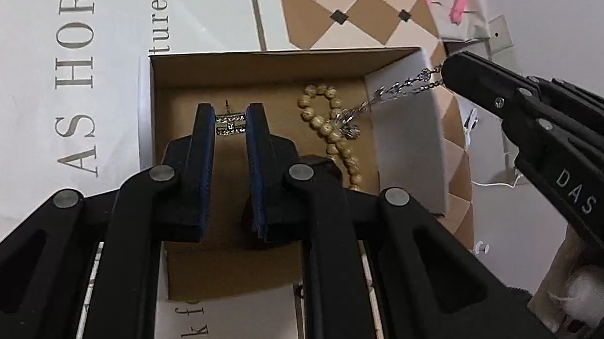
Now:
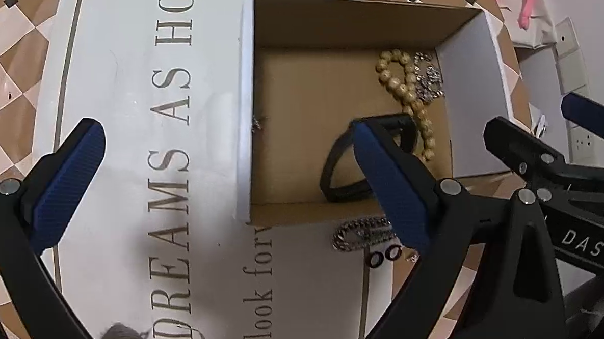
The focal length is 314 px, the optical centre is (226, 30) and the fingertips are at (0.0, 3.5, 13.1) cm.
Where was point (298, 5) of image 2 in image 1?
[201, 60]
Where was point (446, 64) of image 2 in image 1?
[376, 96]
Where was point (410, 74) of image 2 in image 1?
[335, 109]
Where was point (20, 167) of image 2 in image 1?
out of view
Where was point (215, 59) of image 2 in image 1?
[121, 101]
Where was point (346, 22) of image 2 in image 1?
[262, 65]
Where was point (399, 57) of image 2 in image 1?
[325, 91]
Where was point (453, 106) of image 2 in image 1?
[380, 139]
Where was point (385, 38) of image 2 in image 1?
[309, 72]
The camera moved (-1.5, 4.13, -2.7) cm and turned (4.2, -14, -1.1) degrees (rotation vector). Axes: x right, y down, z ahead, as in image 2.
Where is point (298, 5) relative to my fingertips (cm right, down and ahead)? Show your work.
Match in image 1: (201, 60)
Lens distortion: small
Corrected for the turn = (201, 60) rotated by (-4.2, 14, 1.1) degrees = (278, 84)
Shift in y = 84 − 5 = 79 px
Pixels from centre = 84 − 30 = 54 px
Depth = (focal length × move down − pixels from centre × move ahead) ÷ shift = (314 × 4.13 − 54 × (-2.7)) ÷ 79 = (1296.82 − (-145.8)) ÷ 79 = 1442.62 ÷ 79 = 18.3 cm
Right of the camera = (x − centre x) × depth ÷ focal length = (298 − 226) × 18.3 ÷ 314 = 4.2 cm
Down from the camera = (y − centre y) × depth ÷ focal length = (5 − 30) × 18.3 ÷ 314 = -1.5 cm
Offset = (right, down, depth) − fingertips = (4.2, -1.5, 18.3) − (0.0, 3.5, 13.1) = (4.2, -5.0, 5.2) cm
If I closed now, would that point be between the fingertips? no
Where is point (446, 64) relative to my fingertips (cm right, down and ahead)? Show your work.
Match in image 1: (376, 96)
Lens distortion: large, but it has little effect on this depth
Corrected for the turn = (376, 96) rotated by (-4.2, 14, 1.1) degrees = (488, 138)
Shift in y = 138 − 64 = 74 px
Pixels from centre = 138 − 30 = 108 px
Depth = (focal length × move down − pixels from centre × move ahead) ÷ shift = (314 × 4.13 − 108 × (-2.7)) ÷ 74 = (1296.82 − (-291.6)) ÷ 74 = 1588.42 ÷ 74 = 21.5 cm
Right of the camera ≈ 18.5 cm
Down from the camera ≈ 2.8 cm
Offset = (right, down, depth) − fingertips = (18.5, 2.8, 21.5) − (0.0, 3.5, 13.1) = (18.5, -0.7, 8.4) cm
If I closed now, would that point be between the fingertips? no
